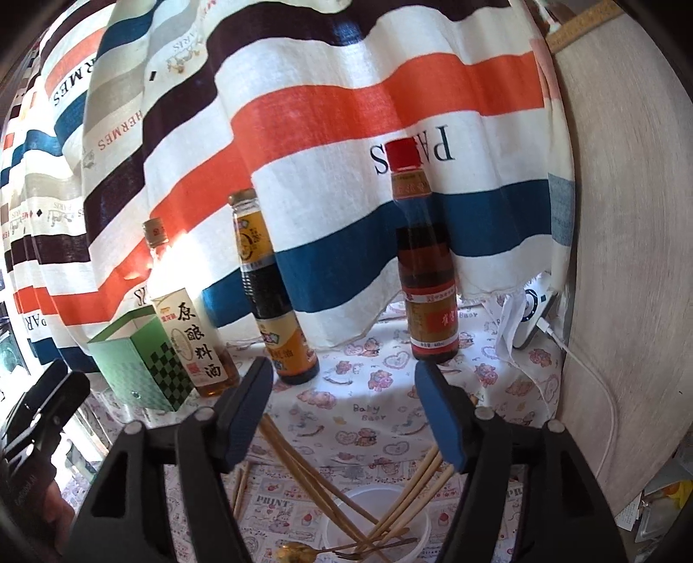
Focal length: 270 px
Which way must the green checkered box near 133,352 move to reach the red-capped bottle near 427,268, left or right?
Right.

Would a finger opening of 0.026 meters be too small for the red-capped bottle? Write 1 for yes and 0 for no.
1

